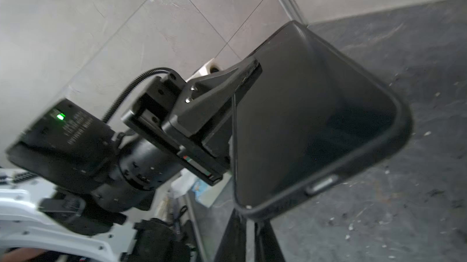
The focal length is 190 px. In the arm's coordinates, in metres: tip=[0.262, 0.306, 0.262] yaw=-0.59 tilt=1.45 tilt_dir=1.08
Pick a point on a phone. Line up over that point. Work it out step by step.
Phone: pixel (291, 130)
Spot straight below the gripper: below the image
Offset right in the image: about 0.037 m
Offset up in the image: about 0.016 m
Image right, in the arm's axes = (cos(yaw), sin(yaw)) = (cos(-0.59), sin(-0.59)) = (0.831, -0.556)
Image up, in the arm's axes = (-sin(yaw), cos(yaw)) = (0.556, 0.831)
Move = offset right * image right + offset up * image up = 0.037 * (0.831, -0.556) + 0.016 * (0.556, 0.831) = (0.040, -0.007) m
Target = tip + move = (0.262, 0.306) + (0.040, -0.007) = (0.302, 0.299) m
Distance to move = sqrt(0.040^2 + (-0.007)^2) = 0.041 m
Lined up before the move (within 0.02 m)? 0.041 >= 0.02, so no
